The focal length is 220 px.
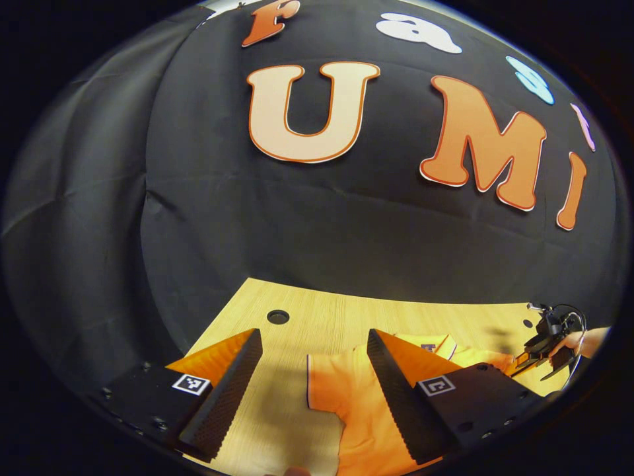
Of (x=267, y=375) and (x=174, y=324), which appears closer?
(x=267, y=375)

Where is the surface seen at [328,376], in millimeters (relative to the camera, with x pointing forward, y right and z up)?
(327, 24, -303)

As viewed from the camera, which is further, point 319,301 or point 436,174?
point 319,301

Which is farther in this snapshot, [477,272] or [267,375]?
[477,272]

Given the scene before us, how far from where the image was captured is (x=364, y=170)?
42.3 cm

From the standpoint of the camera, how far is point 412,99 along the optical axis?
1.055ft

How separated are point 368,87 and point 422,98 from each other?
118mm

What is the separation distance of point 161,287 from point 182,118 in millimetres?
549

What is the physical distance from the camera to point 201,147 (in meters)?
0.42

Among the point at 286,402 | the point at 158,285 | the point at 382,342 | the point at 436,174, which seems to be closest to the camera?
the point at 382,342

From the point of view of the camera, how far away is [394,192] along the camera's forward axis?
1.391ft

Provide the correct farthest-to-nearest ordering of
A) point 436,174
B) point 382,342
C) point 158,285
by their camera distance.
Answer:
1. point 158,285
2. point 436,174
3. point 382,342

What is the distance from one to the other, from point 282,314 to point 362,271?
242 millimetres

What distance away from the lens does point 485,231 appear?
384 millimetres

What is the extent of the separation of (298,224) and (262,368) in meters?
0.38

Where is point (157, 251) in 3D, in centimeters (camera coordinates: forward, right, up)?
(46.9, -44.7, -4.0)

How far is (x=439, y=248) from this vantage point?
440 millimetres

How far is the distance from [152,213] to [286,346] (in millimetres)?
509

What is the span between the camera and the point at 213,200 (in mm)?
481

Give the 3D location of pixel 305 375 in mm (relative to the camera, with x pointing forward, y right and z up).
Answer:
(328, -21, -302)

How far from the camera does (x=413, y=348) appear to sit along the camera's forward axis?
106 mm

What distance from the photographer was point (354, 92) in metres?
0.35

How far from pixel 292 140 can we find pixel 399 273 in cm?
44.4
